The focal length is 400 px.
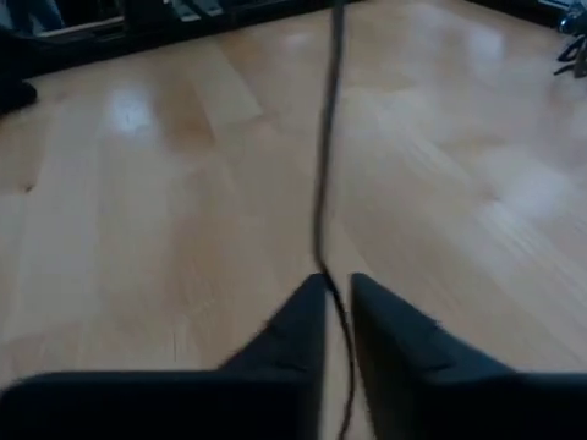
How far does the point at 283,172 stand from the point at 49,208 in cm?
15.2

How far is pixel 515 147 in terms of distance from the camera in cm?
24.8

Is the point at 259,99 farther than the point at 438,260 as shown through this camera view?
Yes

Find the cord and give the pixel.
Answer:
(328, 135)

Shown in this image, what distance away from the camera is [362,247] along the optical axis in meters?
0.201

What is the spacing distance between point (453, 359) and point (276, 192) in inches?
7.41

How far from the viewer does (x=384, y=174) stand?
243 millimetres

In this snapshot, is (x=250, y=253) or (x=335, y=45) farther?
(x=335, y=45)

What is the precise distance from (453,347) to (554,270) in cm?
14.5

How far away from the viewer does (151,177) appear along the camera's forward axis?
0.269m

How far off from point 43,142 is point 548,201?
1.192ft

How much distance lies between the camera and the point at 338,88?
12.51 inches

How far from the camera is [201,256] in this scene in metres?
0.209

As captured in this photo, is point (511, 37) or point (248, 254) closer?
point (248, 254)

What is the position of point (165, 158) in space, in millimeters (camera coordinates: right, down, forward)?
(-91, -44, 285)

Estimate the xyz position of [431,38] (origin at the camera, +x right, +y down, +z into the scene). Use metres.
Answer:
(0.137, -0.181, 0.394)

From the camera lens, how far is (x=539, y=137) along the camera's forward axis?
9.94 inches

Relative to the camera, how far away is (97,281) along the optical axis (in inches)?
8.07
